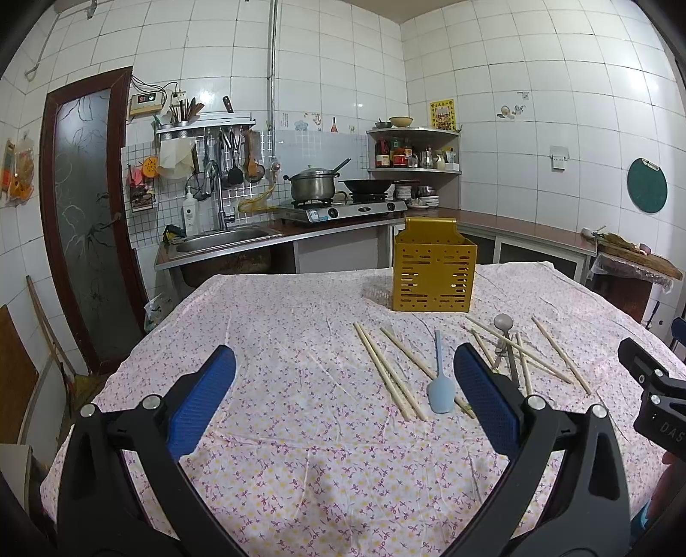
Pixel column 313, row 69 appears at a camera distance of 1.49 meters.
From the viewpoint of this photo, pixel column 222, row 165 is 1.29 meters away.
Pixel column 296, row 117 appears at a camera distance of 1.54 meters.
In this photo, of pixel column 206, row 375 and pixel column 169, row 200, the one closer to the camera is pixel column 206, row 375.
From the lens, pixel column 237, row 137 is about 1.31 meters away.
